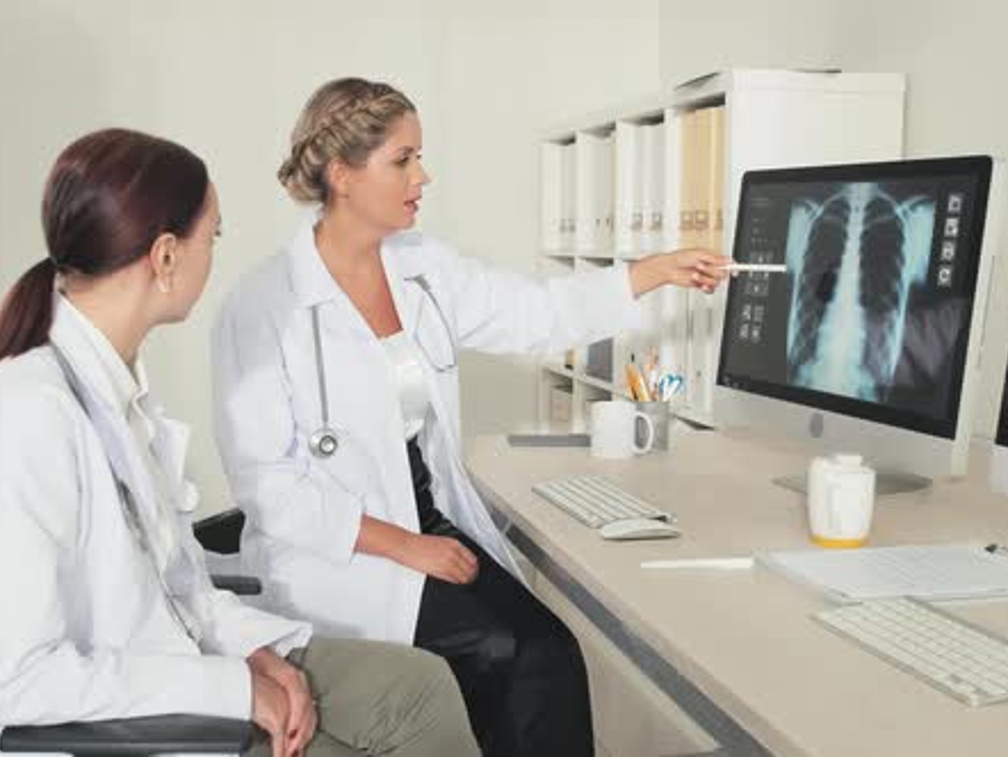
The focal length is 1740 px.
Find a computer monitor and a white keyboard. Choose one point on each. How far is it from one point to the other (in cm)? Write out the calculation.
Computer monitor: pixel (860, 311), depth ≈ 237.6 cm
White keyboard: pixel (949, 650), depth ≈ 180.5 cm
Offset across the image ≈ 37.6 cm
Depth offset = 237.6 - 180.5 = 57.1 cm
Distance = √(offset across the image² + depth offset²) = √(37.6² + 57.1²) = 68.4 cm
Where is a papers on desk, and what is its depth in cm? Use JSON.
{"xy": [920, 573], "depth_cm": 202.0}
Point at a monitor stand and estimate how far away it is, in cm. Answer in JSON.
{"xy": [881, 482], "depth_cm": 244.4}
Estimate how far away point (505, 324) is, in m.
2.802
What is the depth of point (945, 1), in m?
2.847
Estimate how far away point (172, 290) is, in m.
2.053
